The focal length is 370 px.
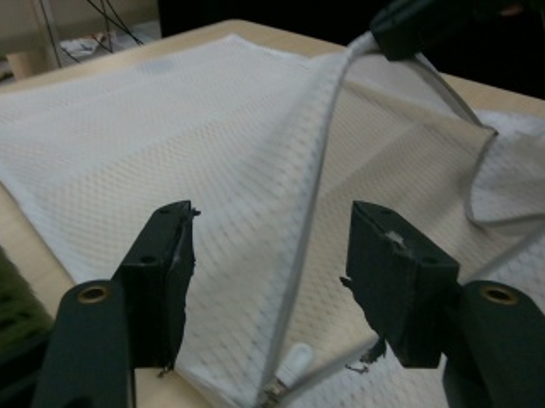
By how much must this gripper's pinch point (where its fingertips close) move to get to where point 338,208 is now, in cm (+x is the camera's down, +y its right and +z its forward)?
(0.1, 4.9, 17.7)

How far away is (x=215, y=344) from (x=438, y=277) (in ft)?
0.436

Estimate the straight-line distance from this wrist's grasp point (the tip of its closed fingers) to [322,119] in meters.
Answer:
0.084

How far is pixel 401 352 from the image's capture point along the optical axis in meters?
0.078

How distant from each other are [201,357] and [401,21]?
0.650 feet

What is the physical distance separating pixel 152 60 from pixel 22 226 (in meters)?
0.316

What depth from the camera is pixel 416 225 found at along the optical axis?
281 mm

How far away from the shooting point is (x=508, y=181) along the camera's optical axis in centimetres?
33.0

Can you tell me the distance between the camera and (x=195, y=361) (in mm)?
173

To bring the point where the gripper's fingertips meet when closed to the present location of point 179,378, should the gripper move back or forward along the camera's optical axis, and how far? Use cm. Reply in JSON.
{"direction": "forward", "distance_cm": 6.5}

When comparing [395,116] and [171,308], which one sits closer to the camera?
[171,308]

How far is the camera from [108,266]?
22.2cm

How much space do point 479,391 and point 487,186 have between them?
30.1cm

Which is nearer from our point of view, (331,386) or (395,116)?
(331,386)

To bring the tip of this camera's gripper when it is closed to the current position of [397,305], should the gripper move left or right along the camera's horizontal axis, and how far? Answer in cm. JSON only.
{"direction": "right", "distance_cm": 2.5}

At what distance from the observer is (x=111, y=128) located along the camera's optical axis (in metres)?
0.341

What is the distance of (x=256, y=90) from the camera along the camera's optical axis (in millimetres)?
429

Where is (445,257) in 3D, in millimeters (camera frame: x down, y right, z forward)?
(11, 34, 75)

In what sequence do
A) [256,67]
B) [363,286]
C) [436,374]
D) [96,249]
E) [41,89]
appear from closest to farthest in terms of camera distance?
[363,286]
[436,374]
[96,249]
[41,89]
[256,67]

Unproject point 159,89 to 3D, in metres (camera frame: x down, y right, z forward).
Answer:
(-0.132, -0.130, 0.415)

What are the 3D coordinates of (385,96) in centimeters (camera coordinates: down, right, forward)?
(-12.7, 13.2, 44.6)

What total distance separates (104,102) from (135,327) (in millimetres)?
366

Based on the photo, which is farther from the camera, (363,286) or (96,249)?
(96,249)

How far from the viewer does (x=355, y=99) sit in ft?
1.419

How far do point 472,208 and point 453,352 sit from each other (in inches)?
10.23

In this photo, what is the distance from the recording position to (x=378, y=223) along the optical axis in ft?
0.296

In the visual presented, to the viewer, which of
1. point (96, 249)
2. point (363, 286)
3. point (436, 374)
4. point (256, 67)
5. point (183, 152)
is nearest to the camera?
point (363, 286)
